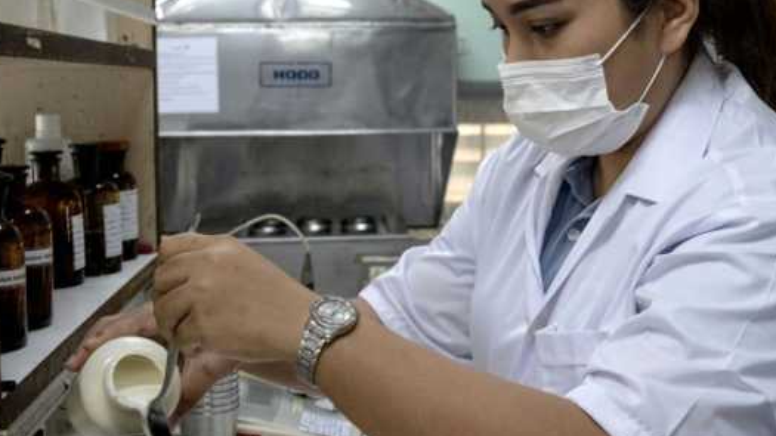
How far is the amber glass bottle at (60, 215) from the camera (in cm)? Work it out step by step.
Opposite edges: (42, 150), (79, 285)
Physical size ≈ 20.0 cm
Size in the image = √((79 - 42)² + (285 - 150)²) = 140 px
Focal length ≈ 1030 px
Depth = focal length · physical size / size in the image = 1030 · 20.0 / 140 = 147.1 cm
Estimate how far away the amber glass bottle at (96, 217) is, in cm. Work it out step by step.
Opposite edges: (92, 143), (107, 274)
Physical size ≈ 20.9 cm
Size in the image = √((107 - 92)² + (274 - 143)²) = 132 px
Depth = focal length · physical size / size in the image = 1030 · 20.9 / 132 = 163.1 cm
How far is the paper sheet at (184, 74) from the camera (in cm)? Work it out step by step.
Opposite edges: (188, 34), (188, 115)
Physical size ≈ 24.5 cm
Size in the image = 115 - 34 = 81 px
Depth = focal length · physical size / size in the image = 1030 · 24.5 / 81 = 311.5 cm
